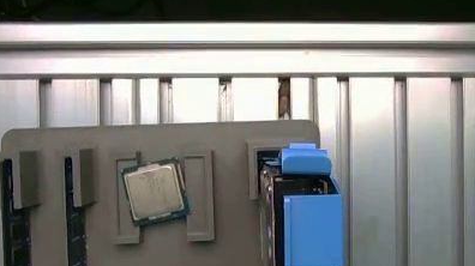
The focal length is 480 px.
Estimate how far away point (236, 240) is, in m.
0.310
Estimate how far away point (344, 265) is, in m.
0.323
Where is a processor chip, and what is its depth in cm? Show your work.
Location: (156, 195)
Edges: (150, 163), (162, 219)
Size in the image = sqrt((162 - 150)**2 + (219 - 163)**2) = 57 px
Actual size ~ 3.6 cm
Depth = focal length * actual size / size in the image = 480 * 3.6 / 57 = 30.3 cm
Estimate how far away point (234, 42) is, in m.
0.318
